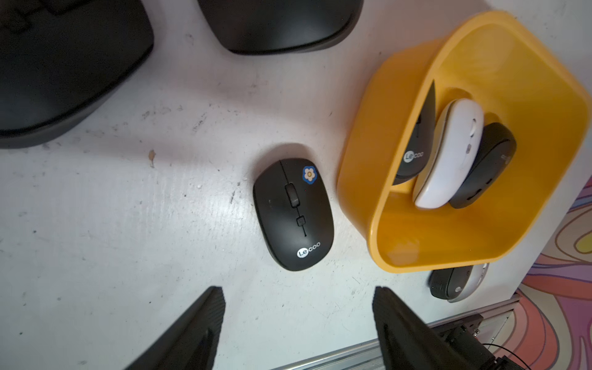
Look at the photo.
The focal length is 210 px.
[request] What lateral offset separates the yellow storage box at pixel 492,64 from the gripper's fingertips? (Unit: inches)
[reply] right: 5.8 in
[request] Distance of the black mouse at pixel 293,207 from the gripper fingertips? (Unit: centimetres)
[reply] 6.7 cm
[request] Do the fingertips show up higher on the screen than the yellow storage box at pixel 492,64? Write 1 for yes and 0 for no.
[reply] 0
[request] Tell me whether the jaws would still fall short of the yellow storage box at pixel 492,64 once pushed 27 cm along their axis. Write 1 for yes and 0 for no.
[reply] 0
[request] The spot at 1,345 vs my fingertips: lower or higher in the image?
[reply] lower
